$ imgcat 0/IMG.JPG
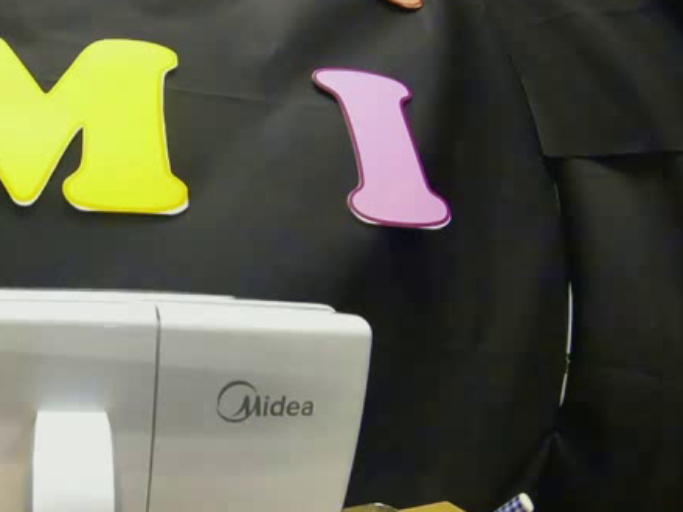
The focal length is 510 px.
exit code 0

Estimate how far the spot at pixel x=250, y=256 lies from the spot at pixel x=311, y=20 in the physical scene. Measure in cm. 51.0 cm.
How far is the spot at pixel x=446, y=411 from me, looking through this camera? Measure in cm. 78.8 cm.
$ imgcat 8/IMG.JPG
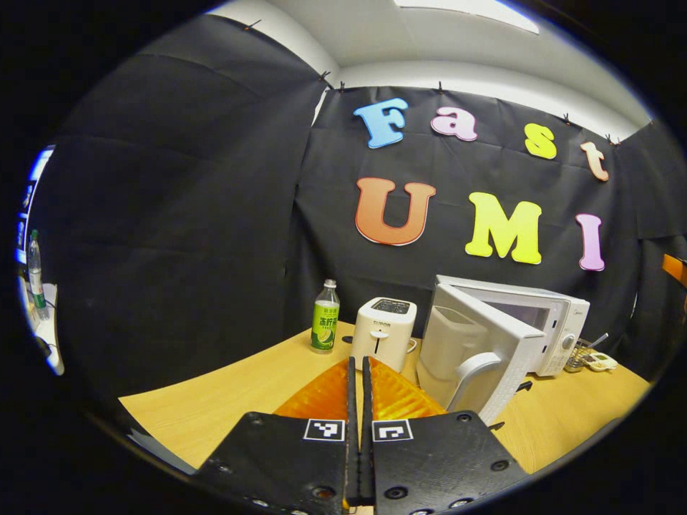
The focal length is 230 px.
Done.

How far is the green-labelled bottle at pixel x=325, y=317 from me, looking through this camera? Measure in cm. 50.4 cm.
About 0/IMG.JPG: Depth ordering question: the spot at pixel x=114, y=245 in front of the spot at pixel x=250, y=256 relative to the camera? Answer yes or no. Yes.
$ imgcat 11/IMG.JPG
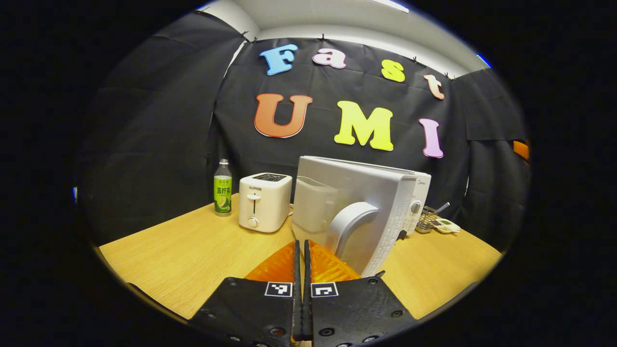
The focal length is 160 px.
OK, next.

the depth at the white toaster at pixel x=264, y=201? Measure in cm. 37.4 cm.
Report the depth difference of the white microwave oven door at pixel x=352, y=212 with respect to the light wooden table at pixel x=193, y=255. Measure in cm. -6.9 cm.
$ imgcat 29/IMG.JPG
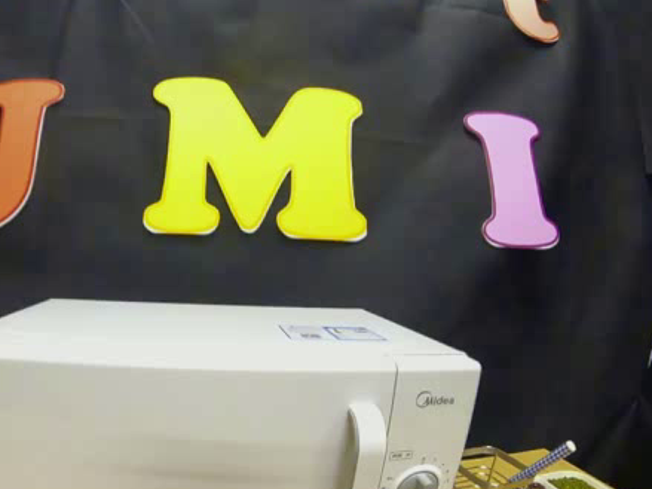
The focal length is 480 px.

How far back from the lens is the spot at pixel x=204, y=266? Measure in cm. 72.7 cm.
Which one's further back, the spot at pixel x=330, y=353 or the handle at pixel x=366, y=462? The spot at pixel x=330, y=353.
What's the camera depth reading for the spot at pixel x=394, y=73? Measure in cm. 85.8 cm.
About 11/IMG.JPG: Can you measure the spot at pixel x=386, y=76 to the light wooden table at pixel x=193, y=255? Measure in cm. 136.7 cm.
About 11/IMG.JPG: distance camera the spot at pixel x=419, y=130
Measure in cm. 76.9 cm.
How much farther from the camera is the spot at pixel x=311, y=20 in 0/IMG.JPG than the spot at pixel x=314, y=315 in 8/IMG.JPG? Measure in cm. 28.2 cm.
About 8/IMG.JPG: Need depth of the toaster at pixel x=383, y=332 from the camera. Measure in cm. 42.0 cm.
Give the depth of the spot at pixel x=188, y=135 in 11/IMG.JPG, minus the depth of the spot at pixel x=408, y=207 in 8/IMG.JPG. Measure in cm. -26.5 cm.
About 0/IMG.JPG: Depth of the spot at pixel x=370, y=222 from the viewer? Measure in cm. 75.2 cm.
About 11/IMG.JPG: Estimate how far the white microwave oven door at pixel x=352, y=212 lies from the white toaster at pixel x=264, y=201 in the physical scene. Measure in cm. 28.0 cm.
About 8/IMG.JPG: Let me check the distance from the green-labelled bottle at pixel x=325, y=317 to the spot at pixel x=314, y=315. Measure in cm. 3.0 cm.
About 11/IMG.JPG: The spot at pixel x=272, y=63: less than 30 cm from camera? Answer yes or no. No.
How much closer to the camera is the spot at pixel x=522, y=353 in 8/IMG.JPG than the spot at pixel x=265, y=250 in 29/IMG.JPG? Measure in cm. 63.6 cm.
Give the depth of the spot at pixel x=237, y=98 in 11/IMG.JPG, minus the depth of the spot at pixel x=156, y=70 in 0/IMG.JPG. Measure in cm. 14.7 cm.
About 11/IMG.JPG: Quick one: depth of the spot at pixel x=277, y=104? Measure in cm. 78.8 cm.
